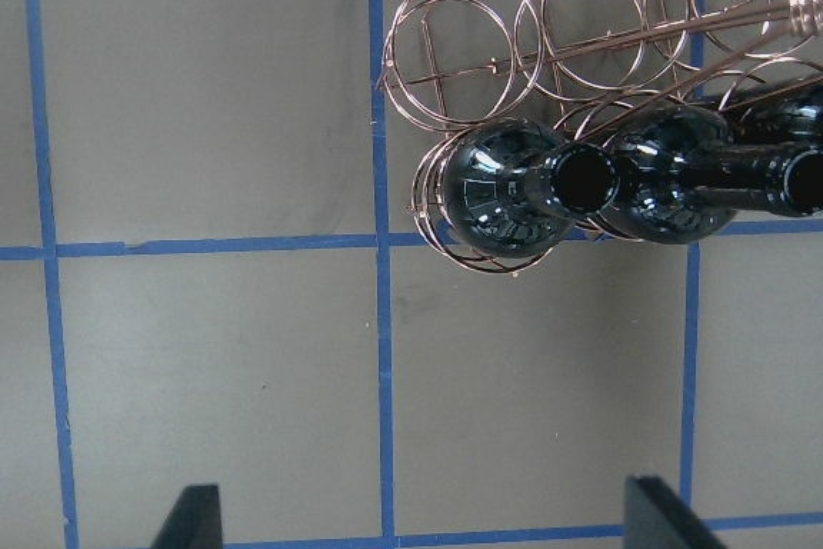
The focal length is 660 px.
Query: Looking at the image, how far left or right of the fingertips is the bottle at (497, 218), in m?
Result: Right: 0.050 m
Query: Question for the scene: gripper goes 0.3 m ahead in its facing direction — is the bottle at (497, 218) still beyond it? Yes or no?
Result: No
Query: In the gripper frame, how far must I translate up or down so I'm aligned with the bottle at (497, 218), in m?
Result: Up: 0.059 m
